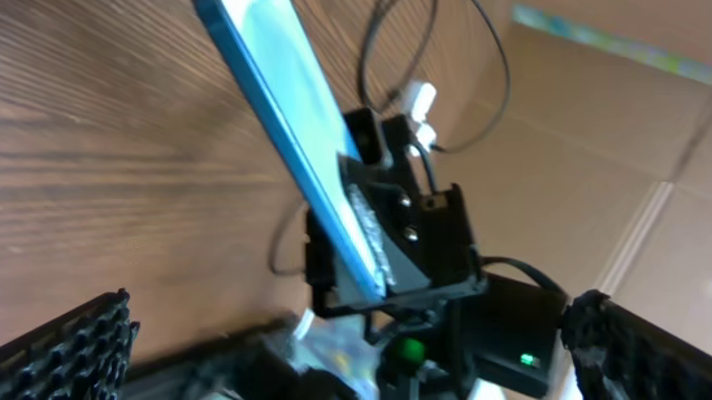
relative position of the phone wrt fingertips in gripper coords -> left: 2.6 cm / up: 6.0 cm / forward: 6.2 cm
